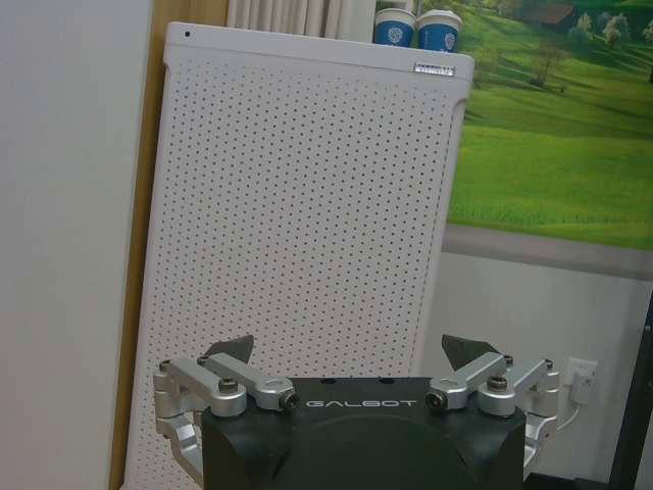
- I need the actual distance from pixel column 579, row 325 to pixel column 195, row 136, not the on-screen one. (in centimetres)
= 115.7
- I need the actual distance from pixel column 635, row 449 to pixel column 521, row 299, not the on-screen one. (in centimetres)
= 47.4
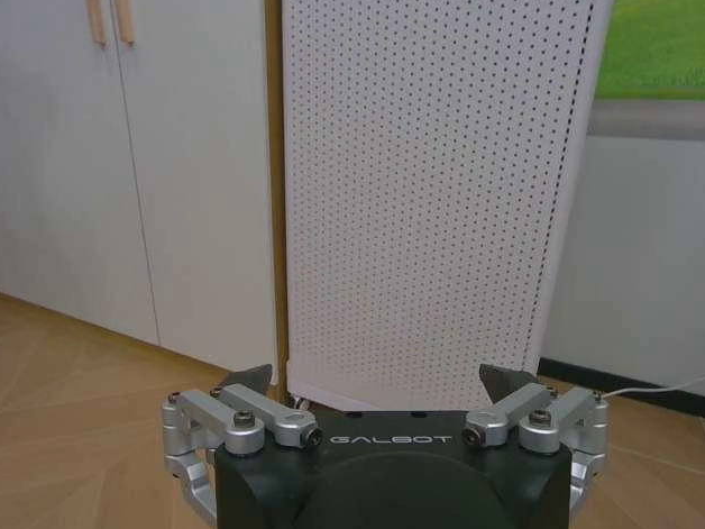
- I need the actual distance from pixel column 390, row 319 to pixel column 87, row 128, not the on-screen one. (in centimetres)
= 90.4
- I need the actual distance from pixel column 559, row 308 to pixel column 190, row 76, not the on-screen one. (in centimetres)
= 109.6
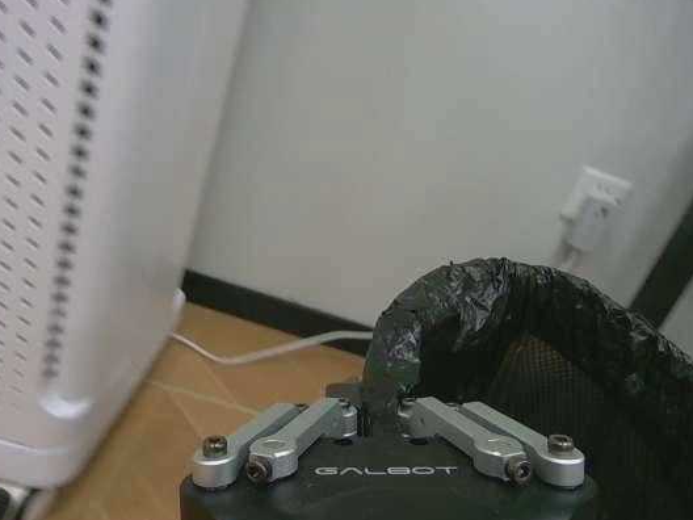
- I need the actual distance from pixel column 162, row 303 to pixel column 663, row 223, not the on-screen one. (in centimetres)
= 77.2
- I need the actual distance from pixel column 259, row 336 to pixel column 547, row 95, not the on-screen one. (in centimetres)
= 59.4
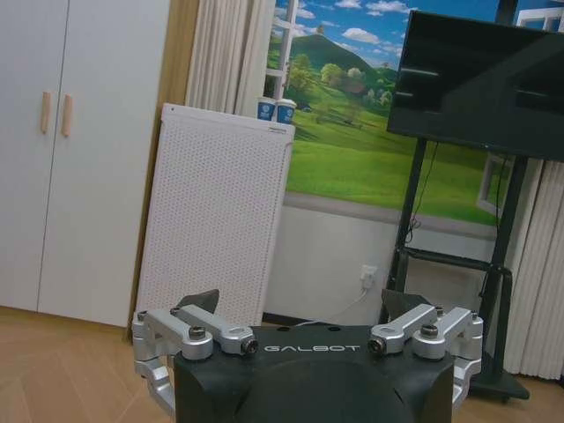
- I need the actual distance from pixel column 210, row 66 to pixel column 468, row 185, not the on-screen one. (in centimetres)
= 152.1
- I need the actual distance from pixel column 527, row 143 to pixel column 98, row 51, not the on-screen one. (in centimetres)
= 195.2
